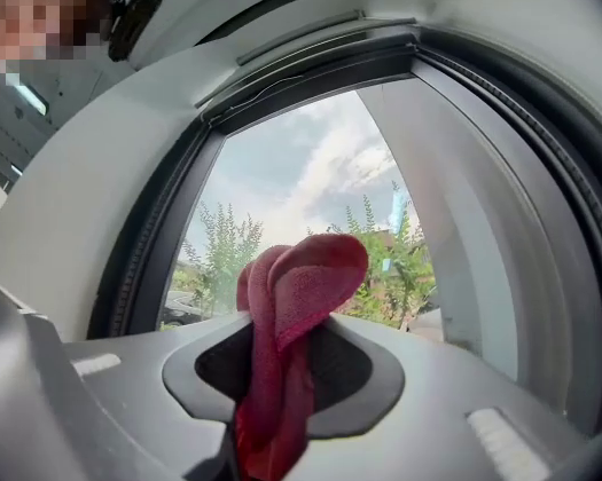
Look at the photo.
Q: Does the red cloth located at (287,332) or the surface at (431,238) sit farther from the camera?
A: The surface at (431,238)
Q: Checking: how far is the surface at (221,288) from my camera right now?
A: 309.4 cm
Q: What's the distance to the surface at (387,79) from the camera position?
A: 36.1 cm
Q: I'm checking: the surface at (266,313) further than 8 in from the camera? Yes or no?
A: No
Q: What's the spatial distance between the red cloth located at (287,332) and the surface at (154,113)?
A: 60.4 cm
